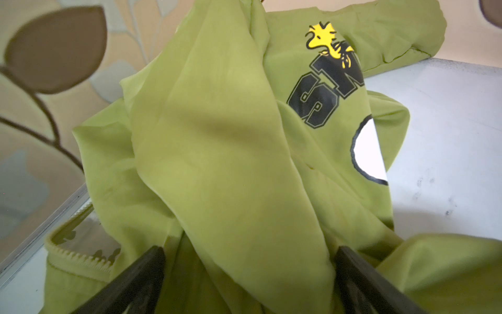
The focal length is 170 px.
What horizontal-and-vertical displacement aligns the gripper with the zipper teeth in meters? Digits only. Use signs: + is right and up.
(-0.092, -0.013)
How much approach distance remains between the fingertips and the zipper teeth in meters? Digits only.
0.007
